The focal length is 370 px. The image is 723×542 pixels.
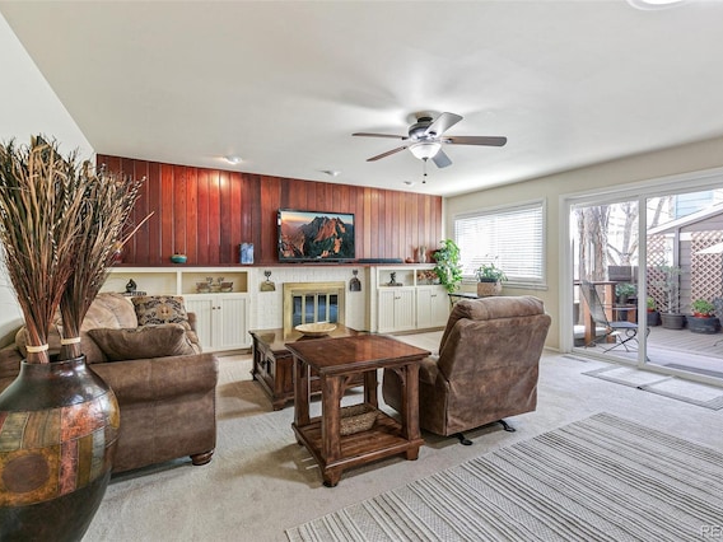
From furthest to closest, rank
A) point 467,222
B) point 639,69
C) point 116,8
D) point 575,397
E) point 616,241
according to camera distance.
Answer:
point 467,222 → point 616,241 → point 575,397 → point 639,69 → point 116,8

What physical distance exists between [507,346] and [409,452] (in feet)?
2.97

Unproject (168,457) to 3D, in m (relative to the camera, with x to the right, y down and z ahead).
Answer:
(-1.08, 1.05, 2.13)

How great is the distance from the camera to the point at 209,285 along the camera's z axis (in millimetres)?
5068

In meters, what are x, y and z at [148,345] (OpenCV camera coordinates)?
(-1.17, 0.41, 2.11)

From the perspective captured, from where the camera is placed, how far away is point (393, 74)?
2435 mm

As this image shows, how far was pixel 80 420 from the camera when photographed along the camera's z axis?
1523 millimetres

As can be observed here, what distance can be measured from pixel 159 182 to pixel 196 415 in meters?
3.62

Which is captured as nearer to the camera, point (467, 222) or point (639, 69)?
point (639, 69)

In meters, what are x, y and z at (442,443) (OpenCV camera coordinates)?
(0.54, 1.14, 2.45)

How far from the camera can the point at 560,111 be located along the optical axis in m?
2.97

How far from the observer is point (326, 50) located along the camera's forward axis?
2.18 m

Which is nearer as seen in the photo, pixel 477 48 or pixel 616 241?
pixel 477 48

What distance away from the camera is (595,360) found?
14.6 feet

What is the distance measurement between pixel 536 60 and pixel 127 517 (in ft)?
10.9

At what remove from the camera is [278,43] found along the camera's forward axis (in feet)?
7.03

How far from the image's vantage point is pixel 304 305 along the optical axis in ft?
18.3

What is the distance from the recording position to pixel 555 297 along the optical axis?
4.97 m

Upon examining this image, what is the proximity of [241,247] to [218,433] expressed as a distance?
9.63 feet

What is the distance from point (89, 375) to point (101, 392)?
0.09m

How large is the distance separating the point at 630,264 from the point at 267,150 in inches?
172

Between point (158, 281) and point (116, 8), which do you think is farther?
point (158, 281)

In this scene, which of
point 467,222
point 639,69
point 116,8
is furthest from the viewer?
point 467,222
